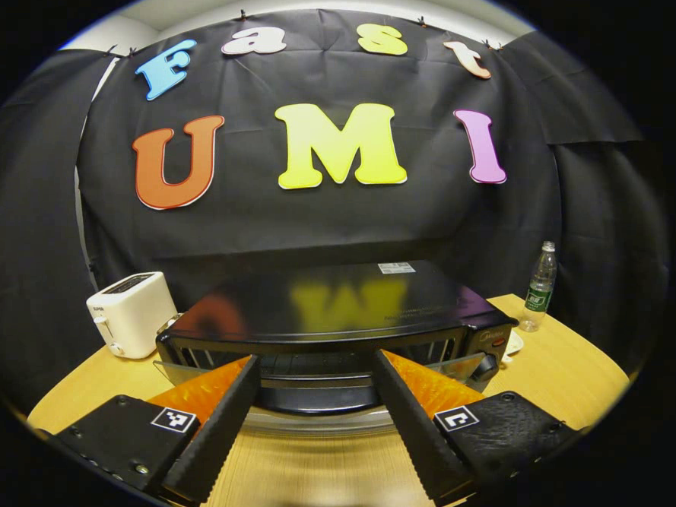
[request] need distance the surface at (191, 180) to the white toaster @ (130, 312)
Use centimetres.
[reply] approx. 39.3 centimetres
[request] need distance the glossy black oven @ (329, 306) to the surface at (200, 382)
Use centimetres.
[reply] approx. 14.0 centimetres
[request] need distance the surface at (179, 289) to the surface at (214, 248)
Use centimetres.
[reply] approx. 17.1 centimetres
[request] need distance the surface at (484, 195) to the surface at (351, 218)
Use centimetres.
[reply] approx. 41.0 centimetres
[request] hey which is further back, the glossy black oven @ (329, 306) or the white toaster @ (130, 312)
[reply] the white toaster
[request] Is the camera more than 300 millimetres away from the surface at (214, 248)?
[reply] yes
